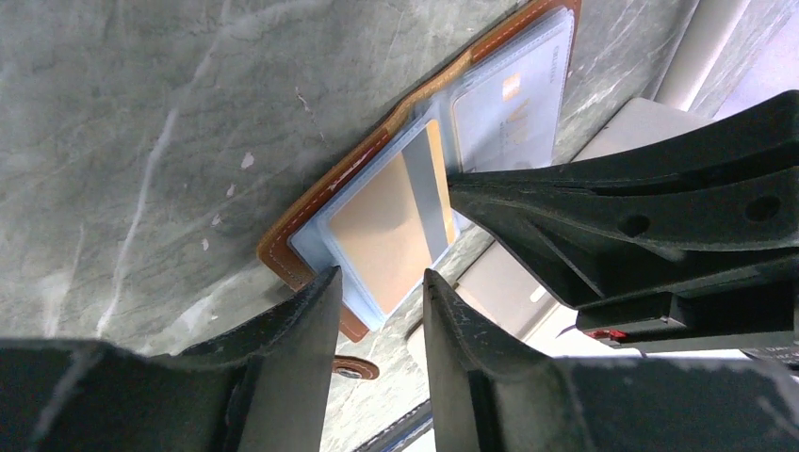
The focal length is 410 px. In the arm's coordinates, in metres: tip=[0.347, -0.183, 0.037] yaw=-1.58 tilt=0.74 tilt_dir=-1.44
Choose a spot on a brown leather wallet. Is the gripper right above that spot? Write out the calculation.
Brown leather wallet: at (275, 253)
Spot straight below the gripper: (357, 254)
Gap right in the picture ≈ -0.029 m
Gap up in the picture ≈ 0.020 m
Picture right, in the arm's axes = (cos(yaw), sin(yaw)) = (cos(-1.58), sin(-1.58)) = (-0.009, -1.000)
Picture up, in the arm's axes = (-sin(yaw), cos(yaw)) = (1.000, -0.009)
Move = gap right × picture right + gap up × picture up = -0.029 × (-0.009, -1.000) + 0.020 × (1.000, -0.009) = (0.020, 0.029) m
Target = tip + move = (0.347, -0.183) + (0.020, 0.029) = (0.367, -0.154) m
Length of the move = √(0.020² + 0.029²) = 0.035 m
Lined up (within 0.02 m)? 0.035 ≥ 0.02, so no
